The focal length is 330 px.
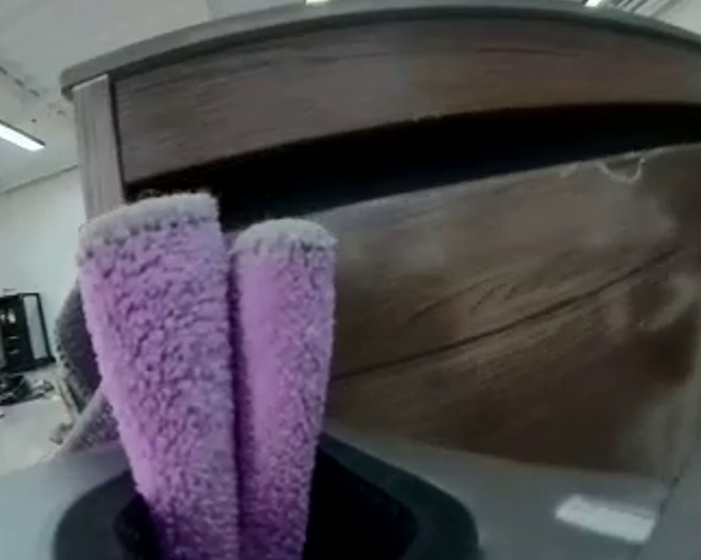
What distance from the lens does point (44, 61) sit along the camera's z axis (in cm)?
164.7

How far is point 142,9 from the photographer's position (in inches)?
67.90

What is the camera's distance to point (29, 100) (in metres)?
1.861

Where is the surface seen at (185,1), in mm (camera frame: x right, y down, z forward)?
(-1132, -2221, 1844)

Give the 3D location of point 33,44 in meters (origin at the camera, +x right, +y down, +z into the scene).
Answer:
(-2.364, -1.937, 1.424)

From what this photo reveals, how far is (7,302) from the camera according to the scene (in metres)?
2.772

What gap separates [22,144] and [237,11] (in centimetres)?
259.0

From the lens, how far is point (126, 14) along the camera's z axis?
5.543 feet

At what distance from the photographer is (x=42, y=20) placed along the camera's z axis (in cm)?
129.3

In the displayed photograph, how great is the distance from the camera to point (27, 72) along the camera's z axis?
1628 millimetres

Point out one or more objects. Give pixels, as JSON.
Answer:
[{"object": "purple cloth", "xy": [211, 426]}]

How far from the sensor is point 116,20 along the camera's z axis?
5.552 ft
